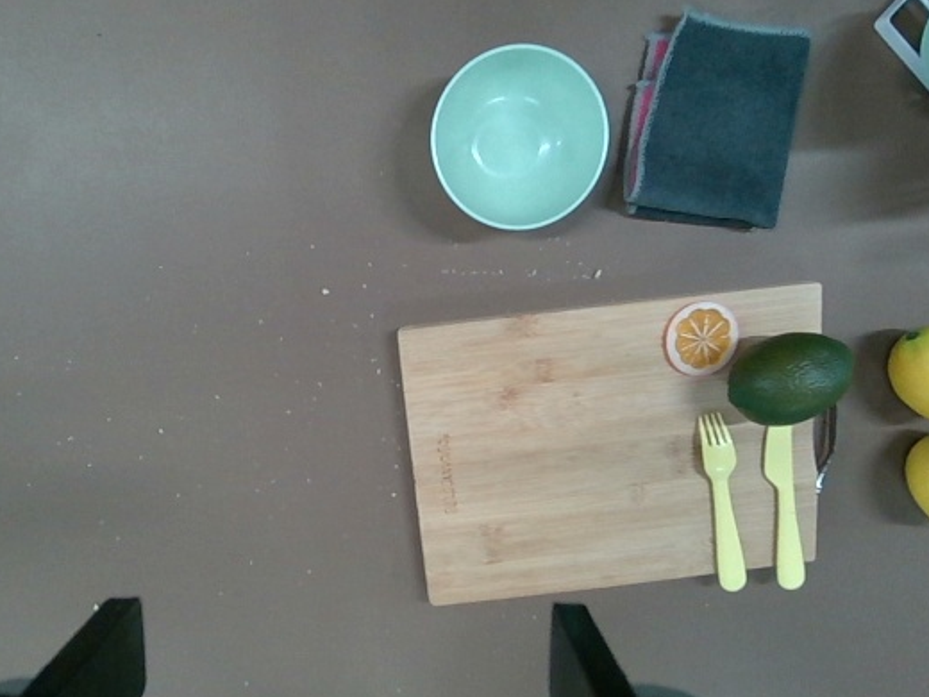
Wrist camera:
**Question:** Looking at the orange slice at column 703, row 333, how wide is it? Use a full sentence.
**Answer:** In reality, the orange slice at column 703, row 333 is 5.7 cm wide.

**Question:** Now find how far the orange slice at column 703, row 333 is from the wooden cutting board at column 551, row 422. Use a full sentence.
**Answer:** The distance separating the wooden cutting board at column 551, row 422 and the orange slice at column 703, row 333 is roughly 13.4 cm.

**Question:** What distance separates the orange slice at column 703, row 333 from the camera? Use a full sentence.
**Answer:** The camera sees the orange slice at column 703, row 333 at a depth of 52.8 cm.

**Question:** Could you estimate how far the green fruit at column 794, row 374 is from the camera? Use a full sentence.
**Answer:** The distance from the camera to the green fruit at column 794, row 374 comes out to 48.2 cm.

